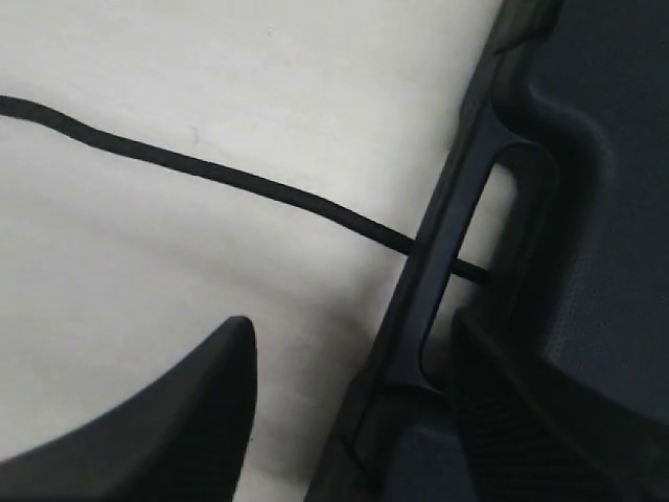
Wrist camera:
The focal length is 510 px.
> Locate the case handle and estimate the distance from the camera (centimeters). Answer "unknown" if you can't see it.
(450, 263), 18.2 cm
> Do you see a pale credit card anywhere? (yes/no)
No
